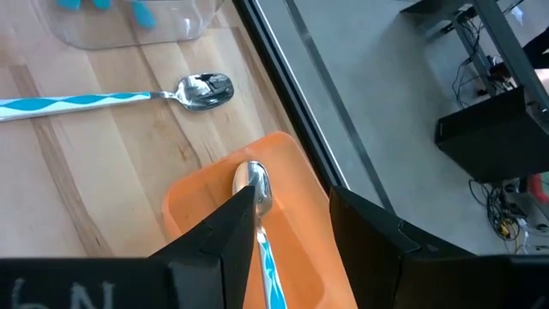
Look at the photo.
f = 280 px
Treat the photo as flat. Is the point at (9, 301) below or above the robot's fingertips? below
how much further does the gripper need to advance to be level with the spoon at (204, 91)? ~18.5 centimetres
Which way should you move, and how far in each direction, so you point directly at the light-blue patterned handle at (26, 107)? left 19.7 centimetres, up 1.4 centimetres
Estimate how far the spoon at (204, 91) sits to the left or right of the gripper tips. left 7.9 centimetres
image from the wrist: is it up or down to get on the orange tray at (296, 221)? down
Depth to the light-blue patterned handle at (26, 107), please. ~20.8 centimetres
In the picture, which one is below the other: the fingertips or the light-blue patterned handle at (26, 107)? the fingertips
